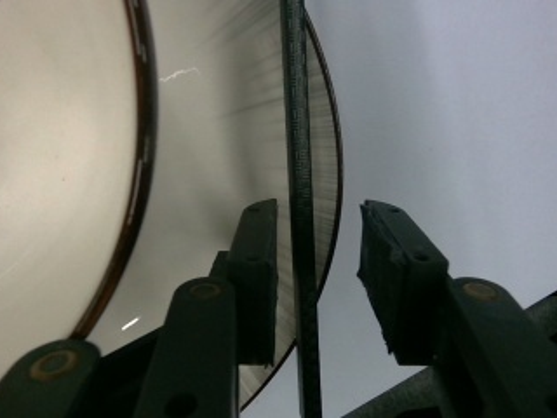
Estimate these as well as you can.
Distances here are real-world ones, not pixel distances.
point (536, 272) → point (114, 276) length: 7 inches
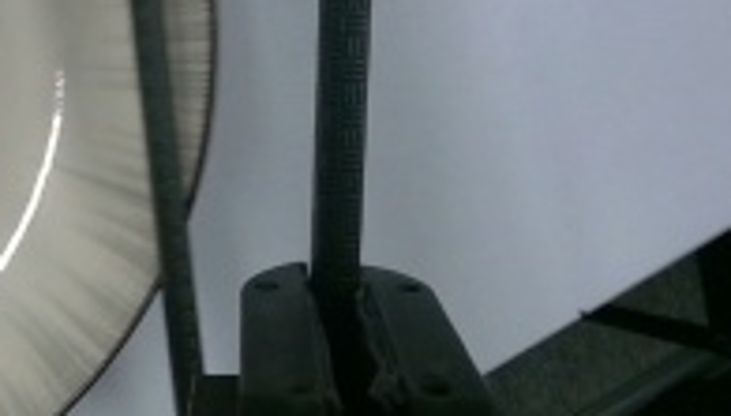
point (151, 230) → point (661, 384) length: 45 inches
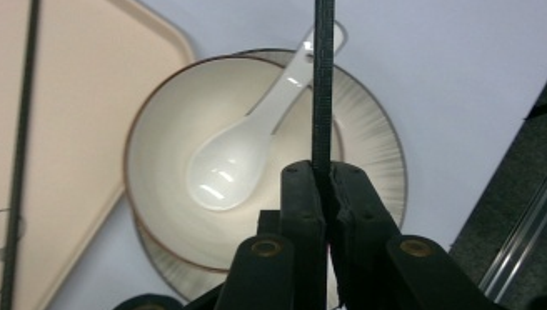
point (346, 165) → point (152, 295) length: 3 inches
